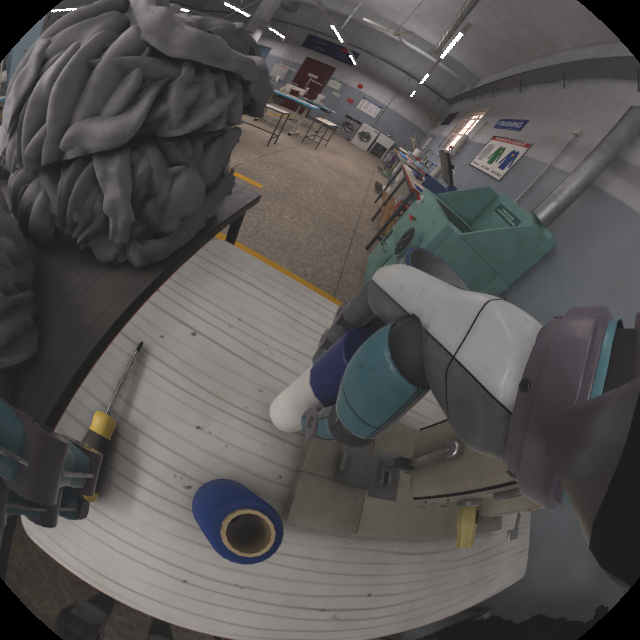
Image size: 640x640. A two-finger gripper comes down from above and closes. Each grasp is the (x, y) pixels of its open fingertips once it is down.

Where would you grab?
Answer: [[198, 546], [273, 494]]

